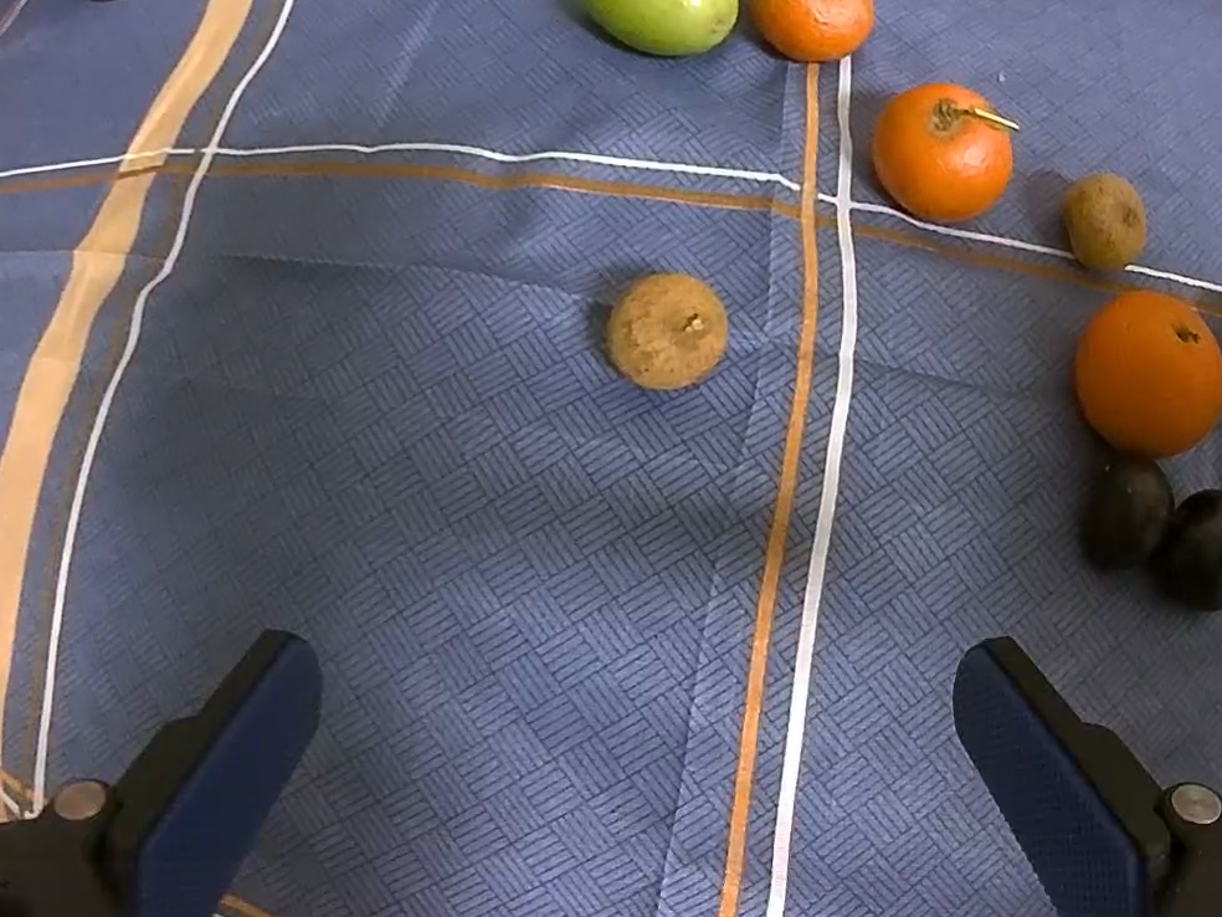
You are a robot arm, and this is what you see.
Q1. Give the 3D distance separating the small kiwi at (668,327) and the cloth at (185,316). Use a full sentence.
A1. The vector from the small kiwi at (668,327) to the cloth at (185,316) has a length of 0.14m.

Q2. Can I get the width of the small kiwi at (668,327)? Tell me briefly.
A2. The true width of the small kiwi at (668,327) is 0.03m.

